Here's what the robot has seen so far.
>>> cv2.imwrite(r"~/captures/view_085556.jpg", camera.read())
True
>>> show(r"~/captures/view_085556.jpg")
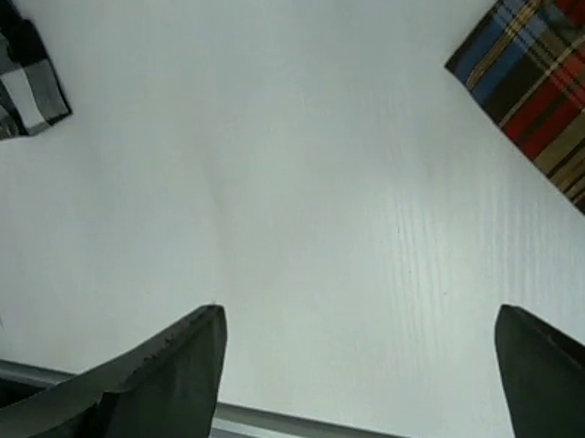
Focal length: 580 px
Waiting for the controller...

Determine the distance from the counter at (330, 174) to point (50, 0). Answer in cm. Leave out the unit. 23.5
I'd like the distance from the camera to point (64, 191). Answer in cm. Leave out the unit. 46.3
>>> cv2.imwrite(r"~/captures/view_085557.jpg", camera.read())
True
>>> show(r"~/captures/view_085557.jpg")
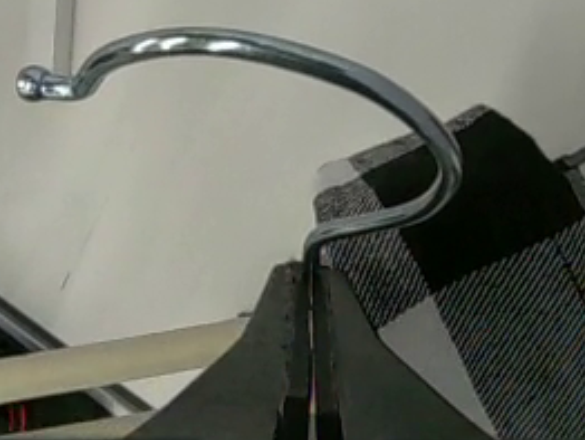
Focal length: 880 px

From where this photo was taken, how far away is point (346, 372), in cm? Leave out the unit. 9.2
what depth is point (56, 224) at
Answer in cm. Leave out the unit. 68.3
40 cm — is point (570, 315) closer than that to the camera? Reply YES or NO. YES
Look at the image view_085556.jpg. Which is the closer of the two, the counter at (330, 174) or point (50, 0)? counter at (330, 174)
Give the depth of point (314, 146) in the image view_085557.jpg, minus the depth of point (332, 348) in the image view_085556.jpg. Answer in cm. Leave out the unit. 23.0
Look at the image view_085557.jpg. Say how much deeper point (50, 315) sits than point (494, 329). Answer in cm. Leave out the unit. 50.9
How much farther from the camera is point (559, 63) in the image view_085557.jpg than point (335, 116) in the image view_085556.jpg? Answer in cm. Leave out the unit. 20.3
